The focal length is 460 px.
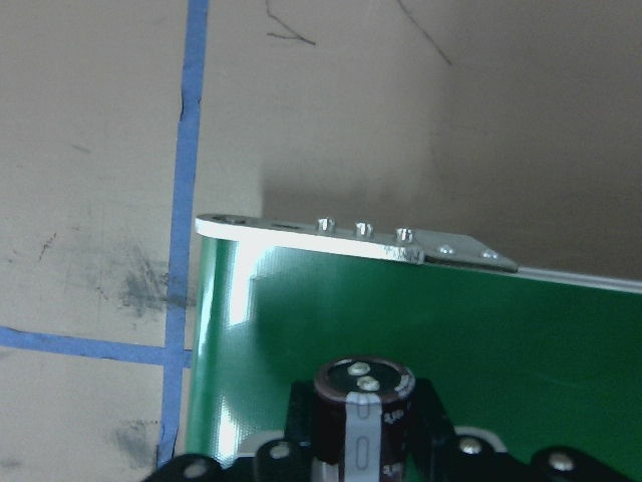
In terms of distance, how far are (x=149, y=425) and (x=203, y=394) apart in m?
0.10

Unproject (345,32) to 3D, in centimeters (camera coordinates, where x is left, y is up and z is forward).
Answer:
(-0.9, 9.8, 21.9)

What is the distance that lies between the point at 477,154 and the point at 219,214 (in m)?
0.13

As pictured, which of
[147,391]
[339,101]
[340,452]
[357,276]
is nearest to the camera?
[340,452]

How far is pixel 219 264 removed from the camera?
16.6 centimetres

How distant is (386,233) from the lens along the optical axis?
23.1cm

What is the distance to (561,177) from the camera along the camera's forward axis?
8.80 inches

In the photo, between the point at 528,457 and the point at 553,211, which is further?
the point at 553,211

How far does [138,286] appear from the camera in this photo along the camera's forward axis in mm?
241

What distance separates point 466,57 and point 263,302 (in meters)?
0.15

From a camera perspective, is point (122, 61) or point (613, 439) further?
point (122, 61)

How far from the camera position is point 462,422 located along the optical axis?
173 mm

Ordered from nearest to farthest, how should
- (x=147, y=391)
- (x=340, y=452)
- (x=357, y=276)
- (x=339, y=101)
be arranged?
(x=340, y=452)
(x=357, y=276)
(x=339, y=101)
(x=147, y=391)

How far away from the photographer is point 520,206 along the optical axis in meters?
0.23

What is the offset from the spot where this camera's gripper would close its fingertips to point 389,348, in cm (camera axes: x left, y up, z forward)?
(-1.2, 1.9, 1.0)

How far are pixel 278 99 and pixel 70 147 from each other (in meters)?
0.11

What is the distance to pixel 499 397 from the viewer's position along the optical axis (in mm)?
171

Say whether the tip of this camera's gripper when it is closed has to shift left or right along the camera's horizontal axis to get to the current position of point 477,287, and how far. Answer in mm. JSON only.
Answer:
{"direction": "right", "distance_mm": 42}

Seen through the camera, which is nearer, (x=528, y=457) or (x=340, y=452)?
(x=340, y=452)

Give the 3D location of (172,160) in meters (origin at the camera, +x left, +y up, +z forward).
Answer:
(0.076, 0.040, 0.231)

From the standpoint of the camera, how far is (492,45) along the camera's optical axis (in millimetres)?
216

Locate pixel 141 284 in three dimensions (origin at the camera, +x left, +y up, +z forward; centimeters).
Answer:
(9.5, -2.3, 24.1)

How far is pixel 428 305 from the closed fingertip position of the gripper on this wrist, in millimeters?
44

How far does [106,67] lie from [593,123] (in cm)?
23.5

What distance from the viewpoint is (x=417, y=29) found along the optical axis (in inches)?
8.54

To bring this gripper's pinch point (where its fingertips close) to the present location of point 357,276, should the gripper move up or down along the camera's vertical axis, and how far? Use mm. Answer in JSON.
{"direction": "up", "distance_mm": 45}

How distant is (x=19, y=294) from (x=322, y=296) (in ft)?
0.59
